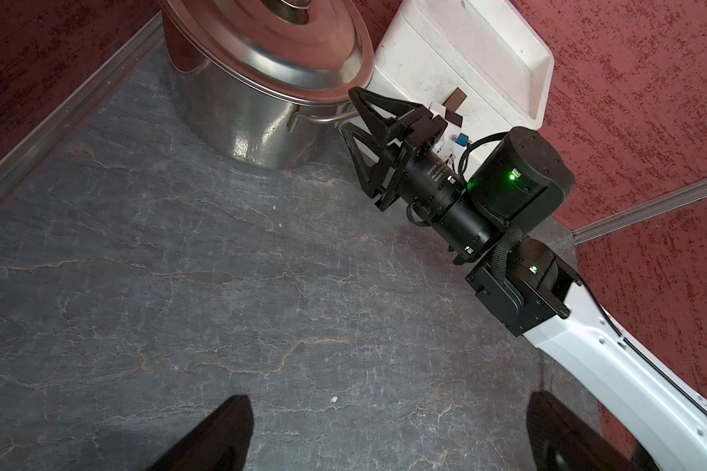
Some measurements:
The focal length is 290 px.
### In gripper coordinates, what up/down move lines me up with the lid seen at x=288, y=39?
up 13.5 cm

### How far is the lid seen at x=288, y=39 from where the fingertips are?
38.1 cm

